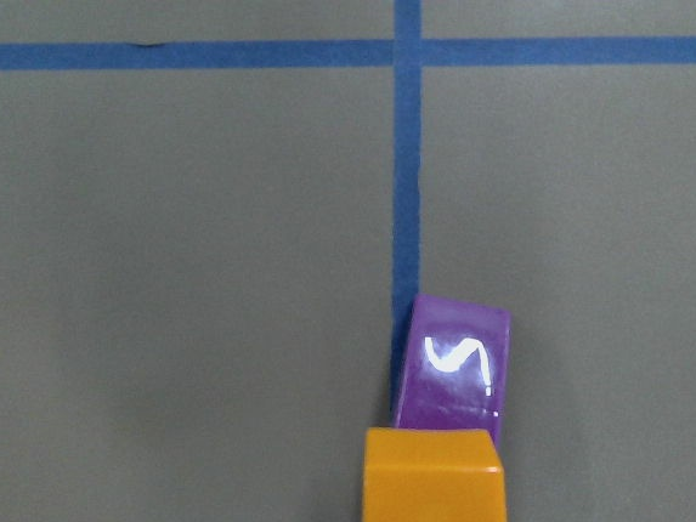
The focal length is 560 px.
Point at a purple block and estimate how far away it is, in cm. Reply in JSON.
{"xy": [453, 376], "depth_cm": 16.8}
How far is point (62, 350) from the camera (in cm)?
20.4
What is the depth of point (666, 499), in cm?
19.5
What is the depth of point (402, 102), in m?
0.201
